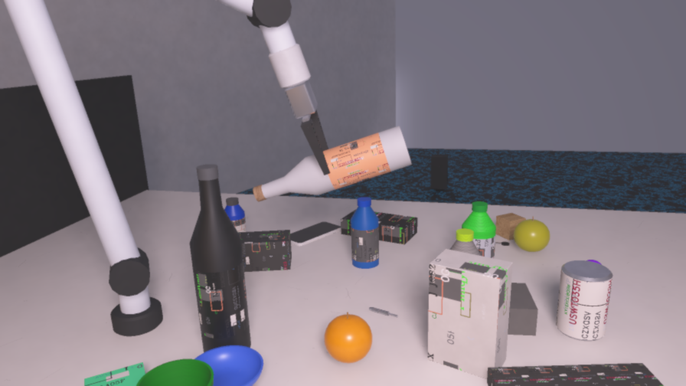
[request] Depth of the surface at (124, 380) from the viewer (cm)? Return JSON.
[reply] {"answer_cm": 70.1}
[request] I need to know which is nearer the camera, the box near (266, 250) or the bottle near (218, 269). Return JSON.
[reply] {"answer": "bottle"}
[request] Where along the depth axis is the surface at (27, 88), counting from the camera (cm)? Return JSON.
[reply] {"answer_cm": 126.2}
